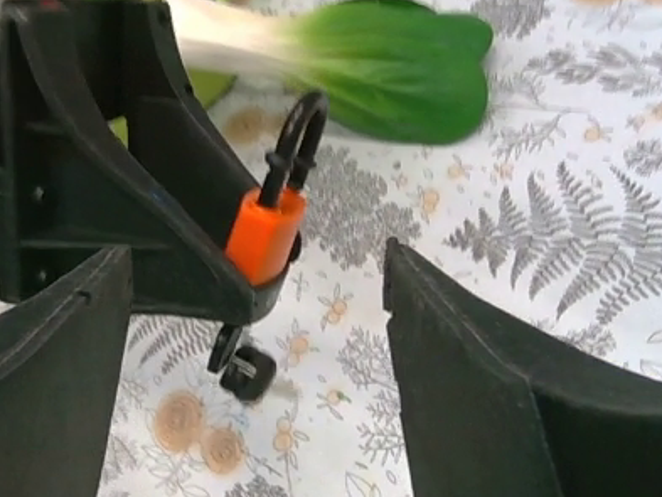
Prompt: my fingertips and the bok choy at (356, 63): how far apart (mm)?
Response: approximately 320 mm

